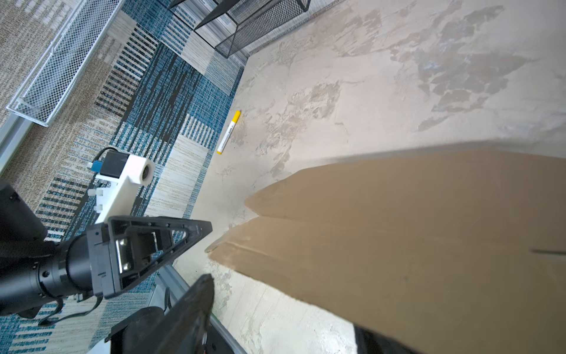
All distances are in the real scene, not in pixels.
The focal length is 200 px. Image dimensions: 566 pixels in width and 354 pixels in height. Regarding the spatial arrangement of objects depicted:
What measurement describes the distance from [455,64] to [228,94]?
67.2 centimetres

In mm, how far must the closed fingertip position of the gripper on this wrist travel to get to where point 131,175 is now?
235

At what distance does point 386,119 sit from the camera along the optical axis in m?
0.301

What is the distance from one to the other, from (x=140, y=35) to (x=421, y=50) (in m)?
0.687

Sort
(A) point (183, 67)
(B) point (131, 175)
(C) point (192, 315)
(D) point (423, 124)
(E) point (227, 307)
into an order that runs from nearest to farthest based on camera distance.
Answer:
1. (C) point (192, 315)
2. (B) point (131, 175)
3. (D) point (423, 124)
4. (E) point (227, 307)
5. (A) point (183, 67)

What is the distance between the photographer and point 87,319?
20.44 inches

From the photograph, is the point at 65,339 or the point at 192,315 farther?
the point at 65,339

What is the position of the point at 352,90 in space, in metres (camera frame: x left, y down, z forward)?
(-0.132, -0.144, 0.364)

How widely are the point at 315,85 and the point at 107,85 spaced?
0.534m

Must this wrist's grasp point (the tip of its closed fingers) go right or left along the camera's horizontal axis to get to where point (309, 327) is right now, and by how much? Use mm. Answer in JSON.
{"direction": "right", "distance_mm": 41}

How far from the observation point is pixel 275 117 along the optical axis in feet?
1.617

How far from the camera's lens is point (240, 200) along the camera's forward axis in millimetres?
471

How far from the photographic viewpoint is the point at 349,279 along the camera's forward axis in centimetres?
26.5

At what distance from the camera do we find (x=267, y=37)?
2.195 feet

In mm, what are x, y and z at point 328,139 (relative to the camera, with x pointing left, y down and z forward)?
(-88, -59, 361)

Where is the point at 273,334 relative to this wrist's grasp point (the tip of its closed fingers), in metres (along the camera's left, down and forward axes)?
(0.009, 0.180, 0.211)

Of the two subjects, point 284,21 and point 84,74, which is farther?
point 84,74

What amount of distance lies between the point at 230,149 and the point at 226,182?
0.100 metres

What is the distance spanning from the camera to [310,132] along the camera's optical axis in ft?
1.302

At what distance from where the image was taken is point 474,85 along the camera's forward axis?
0.242 metres

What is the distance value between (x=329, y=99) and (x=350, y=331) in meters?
0.353

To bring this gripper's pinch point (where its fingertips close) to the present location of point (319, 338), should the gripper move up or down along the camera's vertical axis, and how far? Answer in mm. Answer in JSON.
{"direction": "down", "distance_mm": 151}

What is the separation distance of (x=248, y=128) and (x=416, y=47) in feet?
1.297

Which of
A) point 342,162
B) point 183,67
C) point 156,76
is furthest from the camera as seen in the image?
point 183,67

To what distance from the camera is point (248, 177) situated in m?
0.484

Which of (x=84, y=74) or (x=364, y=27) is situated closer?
(x=364, y=27)

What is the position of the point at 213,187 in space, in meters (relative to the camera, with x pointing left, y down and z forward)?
(0.194, 0.036, 0.579)
